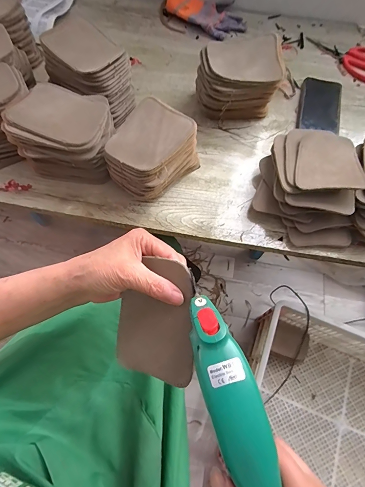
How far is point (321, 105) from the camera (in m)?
0.549
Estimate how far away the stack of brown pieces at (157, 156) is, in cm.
43.8
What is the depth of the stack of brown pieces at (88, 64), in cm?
48.5
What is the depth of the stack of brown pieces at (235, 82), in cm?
50.5
